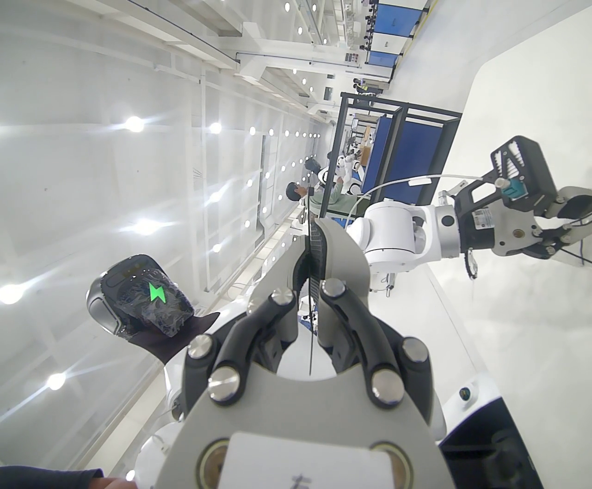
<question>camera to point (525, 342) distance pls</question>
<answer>1.0 ft</answer>
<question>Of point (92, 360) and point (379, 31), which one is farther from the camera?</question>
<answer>point (379, 31)</answer>
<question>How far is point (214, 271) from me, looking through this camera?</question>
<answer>18.1 ft</answer>
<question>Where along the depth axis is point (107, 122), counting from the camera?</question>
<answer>9.4 ft</answer>
